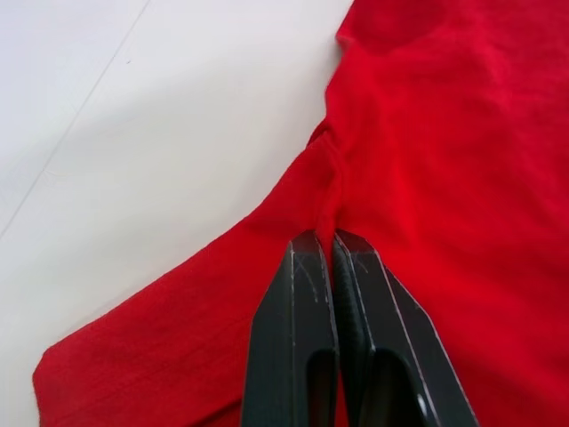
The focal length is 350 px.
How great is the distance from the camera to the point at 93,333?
10.9 cm

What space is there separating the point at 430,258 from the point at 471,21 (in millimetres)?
106

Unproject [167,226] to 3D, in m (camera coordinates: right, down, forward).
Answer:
(-0.050, 0.006, 0.150)

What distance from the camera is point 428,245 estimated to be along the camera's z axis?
10.3cm

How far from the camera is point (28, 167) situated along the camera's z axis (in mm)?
187

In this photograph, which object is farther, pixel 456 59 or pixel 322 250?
pixel 456 59

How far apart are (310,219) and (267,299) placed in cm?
3.8

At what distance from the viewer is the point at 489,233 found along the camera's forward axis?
10.3 cm

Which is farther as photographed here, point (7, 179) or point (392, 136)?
point (7, 179)

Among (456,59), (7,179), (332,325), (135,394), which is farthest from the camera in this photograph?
(7,179)

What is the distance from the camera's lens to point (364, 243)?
0.081m

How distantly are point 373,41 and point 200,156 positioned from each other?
0.297 ft

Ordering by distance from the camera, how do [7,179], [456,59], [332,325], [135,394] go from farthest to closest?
[7,179] > [456,59] > [135,394] > [332,325]

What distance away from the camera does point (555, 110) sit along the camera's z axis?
12.1 centimetres

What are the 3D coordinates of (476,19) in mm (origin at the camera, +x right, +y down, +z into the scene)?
(79, -80, 143)

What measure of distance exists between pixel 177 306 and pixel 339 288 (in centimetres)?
5.5

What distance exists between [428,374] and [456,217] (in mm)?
65

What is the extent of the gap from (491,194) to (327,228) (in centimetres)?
5.7

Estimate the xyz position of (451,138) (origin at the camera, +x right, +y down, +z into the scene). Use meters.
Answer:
(0.058, -0.026, 0.122)

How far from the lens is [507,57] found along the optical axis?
136mm

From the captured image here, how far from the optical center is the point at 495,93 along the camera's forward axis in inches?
4.95

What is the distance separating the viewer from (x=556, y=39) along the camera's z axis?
0.137 metres

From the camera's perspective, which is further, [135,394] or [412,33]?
[412,33]
